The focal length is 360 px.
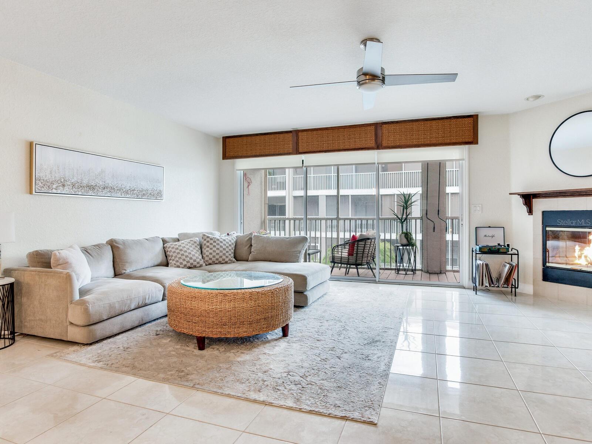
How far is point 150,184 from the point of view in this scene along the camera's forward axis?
15.9 feet

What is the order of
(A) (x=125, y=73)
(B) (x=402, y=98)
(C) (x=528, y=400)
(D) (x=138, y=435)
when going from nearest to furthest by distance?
(D) (x=138, y=435) → (C) (x=528, y=400) → (A) (x=125, y=73) → (B) (x=402, y=98)

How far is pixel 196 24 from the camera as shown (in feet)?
8.69

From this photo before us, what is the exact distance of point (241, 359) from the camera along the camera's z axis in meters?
2.63

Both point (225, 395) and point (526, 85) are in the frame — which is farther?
point (526, 85)

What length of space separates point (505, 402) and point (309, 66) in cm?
303

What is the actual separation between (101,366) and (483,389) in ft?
8.32

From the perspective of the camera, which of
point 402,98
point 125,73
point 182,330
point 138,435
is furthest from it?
point 402,98

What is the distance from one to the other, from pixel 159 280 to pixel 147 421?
2.01 m

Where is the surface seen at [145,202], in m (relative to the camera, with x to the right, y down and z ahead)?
(-2.04, -0.26, 4.82)

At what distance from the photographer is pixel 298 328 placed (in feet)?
10.9

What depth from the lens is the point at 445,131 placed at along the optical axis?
5.09 m

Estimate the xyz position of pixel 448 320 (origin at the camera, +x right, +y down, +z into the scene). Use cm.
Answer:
(153, 99, 357)

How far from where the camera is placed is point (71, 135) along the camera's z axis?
12.5ft

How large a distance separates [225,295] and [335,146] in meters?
3.60

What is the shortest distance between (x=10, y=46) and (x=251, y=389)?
3.34m

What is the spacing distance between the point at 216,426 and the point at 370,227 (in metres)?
4.51

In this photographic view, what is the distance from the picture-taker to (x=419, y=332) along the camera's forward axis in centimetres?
323

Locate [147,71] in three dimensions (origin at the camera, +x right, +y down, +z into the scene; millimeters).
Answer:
(-1453, -1474, 3482)

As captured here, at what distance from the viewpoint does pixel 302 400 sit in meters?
2.04

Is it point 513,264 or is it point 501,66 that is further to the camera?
point 513,264

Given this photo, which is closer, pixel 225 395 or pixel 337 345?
pixel 225 395

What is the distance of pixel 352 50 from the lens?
9.99ft
